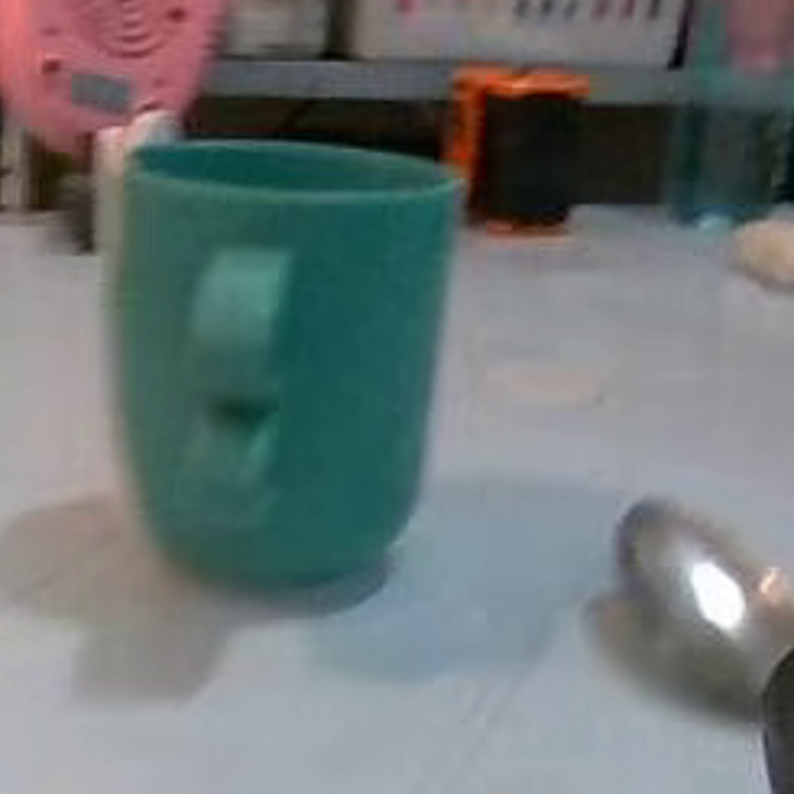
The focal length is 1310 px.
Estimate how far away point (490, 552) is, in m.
0.341
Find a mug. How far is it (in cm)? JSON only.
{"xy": [280, 358], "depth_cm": 26.3}
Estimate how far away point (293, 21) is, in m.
0.785
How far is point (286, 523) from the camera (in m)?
0.287
